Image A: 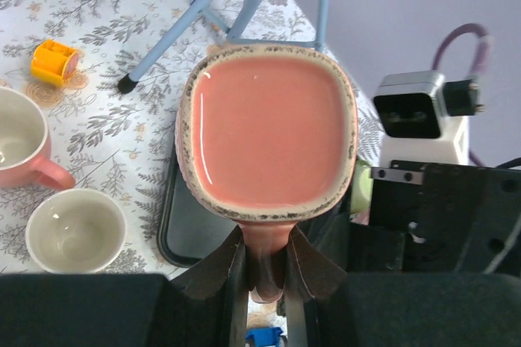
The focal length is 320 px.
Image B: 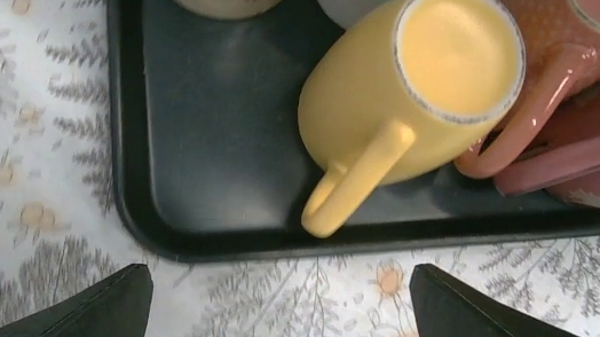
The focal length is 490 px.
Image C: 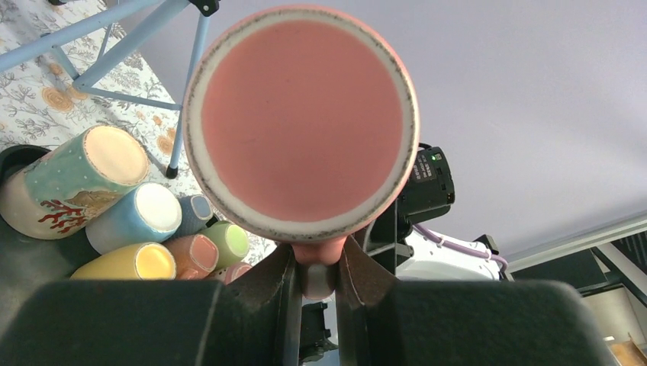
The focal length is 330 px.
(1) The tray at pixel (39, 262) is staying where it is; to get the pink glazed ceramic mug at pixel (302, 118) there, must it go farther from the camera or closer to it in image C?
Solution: farther
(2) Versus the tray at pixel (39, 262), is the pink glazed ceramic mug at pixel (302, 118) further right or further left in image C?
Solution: right
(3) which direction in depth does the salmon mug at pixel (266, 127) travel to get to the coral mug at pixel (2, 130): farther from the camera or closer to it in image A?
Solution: farther
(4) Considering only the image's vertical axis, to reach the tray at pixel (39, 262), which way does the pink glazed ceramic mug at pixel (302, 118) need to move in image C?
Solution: down
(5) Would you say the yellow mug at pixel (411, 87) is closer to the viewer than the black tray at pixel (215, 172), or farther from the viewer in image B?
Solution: closer
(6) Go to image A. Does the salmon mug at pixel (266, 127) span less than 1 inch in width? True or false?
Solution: false
